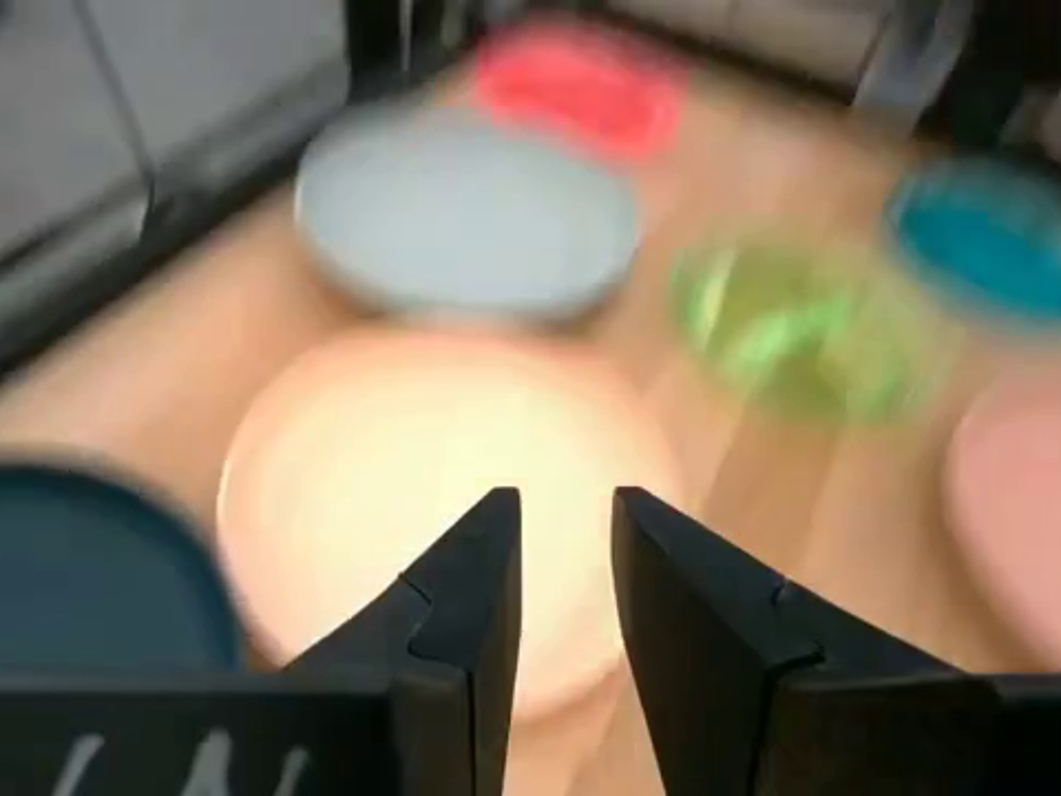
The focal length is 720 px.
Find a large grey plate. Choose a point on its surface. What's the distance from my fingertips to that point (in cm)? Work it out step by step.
Where the fingertips would meet: at (565, 531), depth ≈ 11.0 cm
Large grey plate: at (465, 220), depth ≈ 41.6 cm
Ahead = object depth − fingertip depth = 41.6 − 11.0 = 30.6 cm
Right of the fingertips ≈ -3.0 cm
Down from the fingertips ≈ -12.7 cm
Distance = √(ahead² + right² + down²) = √(30.6² + (-3.0)² + (-12.7)²) = 33.3 cm
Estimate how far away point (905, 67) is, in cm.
56.6
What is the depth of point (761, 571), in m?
0.077
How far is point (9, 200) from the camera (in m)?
1.732
